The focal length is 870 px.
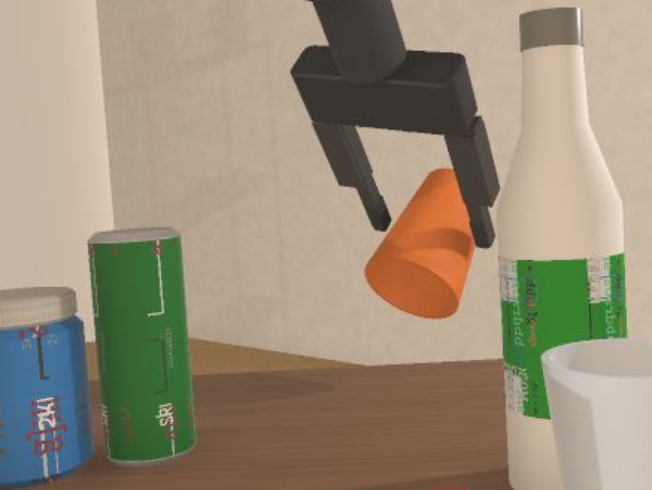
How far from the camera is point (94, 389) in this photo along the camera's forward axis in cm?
70.0

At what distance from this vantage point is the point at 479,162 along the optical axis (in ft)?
1.77

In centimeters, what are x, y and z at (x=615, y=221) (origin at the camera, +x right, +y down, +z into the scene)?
(13.5, -1.1, 40.0)

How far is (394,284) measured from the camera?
0.66 meters

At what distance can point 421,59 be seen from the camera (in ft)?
1.68

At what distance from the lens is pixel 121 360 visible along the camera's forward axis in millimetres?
493

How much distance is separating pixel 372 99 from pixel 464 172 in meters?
0.08

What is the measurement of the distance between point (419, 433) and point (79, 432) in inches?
7.80

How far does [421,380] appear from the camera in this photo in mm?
657

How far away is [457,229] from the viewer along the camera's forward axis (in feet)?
2.02

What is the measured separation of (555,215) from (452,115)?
0.441 ft

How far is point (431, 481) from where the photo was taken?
1.462 ft

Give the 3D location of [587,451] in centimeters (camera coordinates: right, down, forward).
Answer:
(9.0, 7.1, 29.7)
